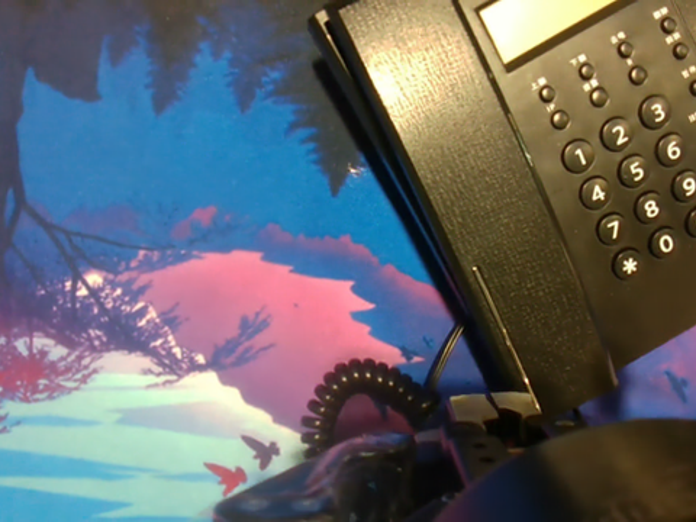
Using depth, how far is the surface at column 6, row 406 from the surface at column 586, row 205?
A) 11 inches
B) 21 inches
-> A)
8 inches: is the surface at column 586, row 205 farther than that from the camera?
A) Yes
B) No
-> A)
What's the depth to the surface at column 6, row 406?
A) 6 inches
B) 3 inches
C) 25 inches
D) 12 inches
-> D)
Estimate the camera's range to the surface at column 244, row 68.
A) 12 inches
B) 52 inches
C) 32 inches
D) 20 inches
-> A)
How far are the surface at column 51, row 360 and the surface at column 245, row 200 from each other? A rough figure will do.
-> 5 inches.
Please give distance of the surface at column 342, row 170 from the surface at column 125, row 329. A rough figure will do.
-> 5 inches.
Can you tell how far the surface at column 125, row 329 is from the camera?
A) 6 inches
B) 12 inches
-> B)
